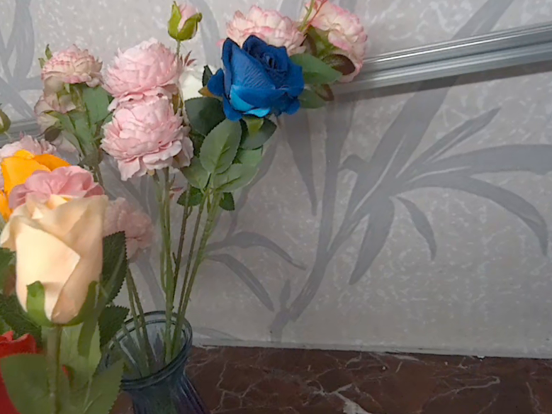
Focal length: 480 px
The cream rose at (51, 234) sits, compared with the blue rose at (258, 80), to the left in the photo.
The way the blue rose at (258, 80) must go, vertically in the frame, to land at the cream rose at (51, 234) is down.
